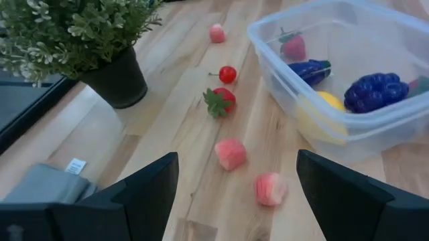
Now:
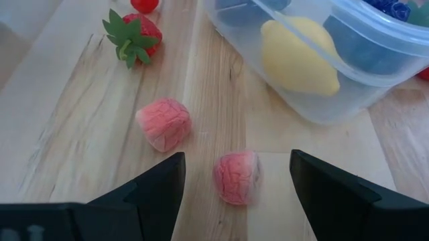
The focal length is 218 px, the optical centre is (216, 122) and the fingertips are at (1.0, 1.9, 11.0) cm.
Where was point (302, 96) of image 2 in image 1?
[321, 143]
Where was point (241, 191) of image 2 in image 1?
[267, 196]
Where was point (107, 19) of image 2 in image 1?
[205, 92]
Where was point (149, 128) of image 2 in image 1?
[221, 155]
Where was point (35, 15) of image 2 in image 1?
[168, 83]
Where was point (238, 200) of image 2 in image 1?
[266, 201]
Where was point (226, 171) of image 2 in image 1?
[259, 183]
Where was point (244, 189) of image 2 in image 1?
[269, 194]
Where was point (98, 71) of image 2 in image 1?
[197, 118]
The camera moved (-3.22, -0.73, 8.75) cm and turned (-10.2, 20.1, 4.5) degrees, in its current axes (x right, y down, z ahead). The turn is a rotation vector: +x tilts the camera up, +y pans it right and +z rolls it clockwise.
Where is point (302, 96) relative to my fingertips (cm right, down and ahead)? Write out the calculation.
Same point in image 1: (321, 143)
Lens distortion: small
Without the rotation = (321, 143) rotated by (10.2, -20.1, -4.5) degrees = (237, 99)
Shift in x = 237 - 302 = -65 px
Pixels from centre = 237 - 216 = 21 px
Depth = (focal length · move right - pixels from centre · move ahead) / shift = (218 · (-3.22) - 21 · 8.75) / (-65) = (-701.96 - 183.75) / (-65) = -885.71 / (-65) = 13.6 cm
Right of the camera = (x - centre x) · depth / focal length = (302 - 216) · 13.6 / 218 = 5.4 cm
Down from the camera = (y - centre y) · depth / focal length = (96 - 122) · 13.6 / 218 = -1.6 cm
From the fingertips = (right, down, depth) - fingertips = (5.4, -1.6, 13.6) - (1.0, 1.9, 11.0) = (4.4, -3.5, 2.6) cm
Would the fingertips close on that exact spot? no
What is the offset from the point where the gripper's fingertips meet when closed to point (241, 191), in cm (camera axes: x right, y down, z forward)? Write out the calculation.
Same point in image 1: (267, 196)
Lens distortion: small
Without the rotation = (267, 196) rotated by (10.2, -20.1, -4.5) degrees = (193, 152)
Shift in x = 193 - 241 = -48 px
Pixels from centre = 193 - 216 = -23 px
Depth = (focal length · move right - pixels from centre · move ahead) / shift = (218 · (-3.22) - (-23) · 8.75) / (-48) = (-701.96 - (-201.25)) / (-48) = -500.71 / (-48) = 10.4 cm
Right of the camera = (x - centre x) · depth / focal length = (241 - 216) · 10.4 / 218 = 1.2 cm
Down from the camera = (y - centre y) · depth / focal length = (191 - 122) · 10.4 / 218 = 3.3 cm
From the fingertips = (right, down, depth) - fingertips = (1.2, 3.3, 10.4) - (1.0, 1.9, 11.0) = (0.2, 1.4, -0.6) cm
Would the fingertips close on that exact spot? maybe
